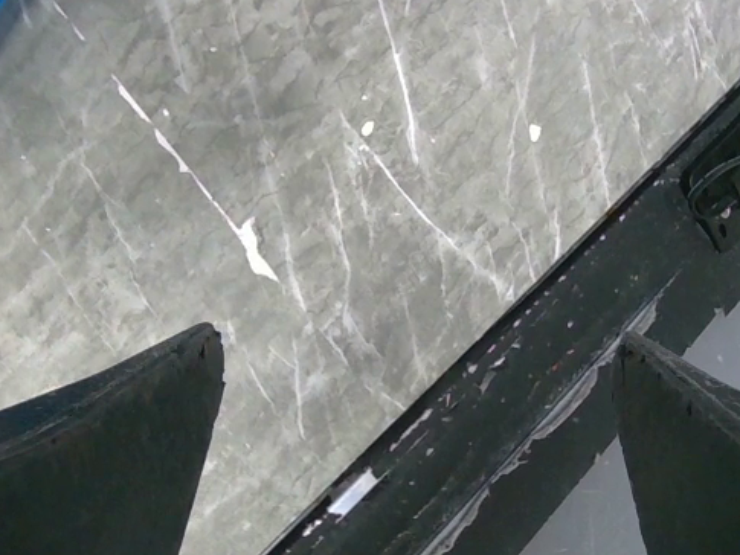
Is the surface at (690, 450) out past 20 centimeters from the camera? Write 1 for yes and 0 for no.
0
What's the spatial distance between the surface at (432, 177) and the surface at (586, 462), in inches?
around 8.3 inches
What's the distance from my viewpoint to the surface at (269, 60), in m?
around 0.317 meters
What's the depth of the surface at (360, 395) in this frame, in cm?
around 35.3 centimeters
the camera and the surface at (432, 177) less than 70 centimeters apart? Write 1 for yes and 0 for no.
1
